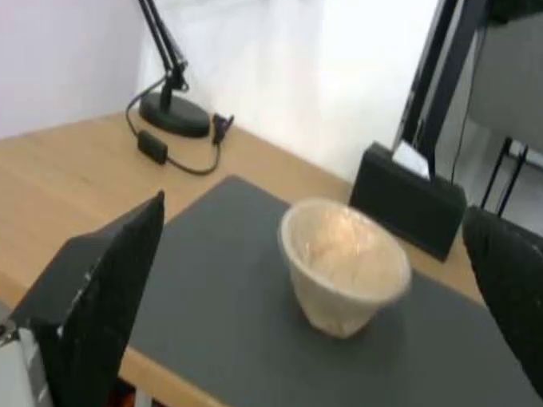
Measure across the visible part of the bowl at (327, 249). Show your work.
Real span ≈ 14.9 cm
Opposite edges: (291, 205), (378, 311)
Span in the image = √((378 − 291)² + (311 − 205)²) = 137 px
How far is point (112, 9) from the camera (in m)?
0.967
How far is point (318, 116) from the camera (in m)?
0.917
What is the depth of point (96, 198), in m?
0.497
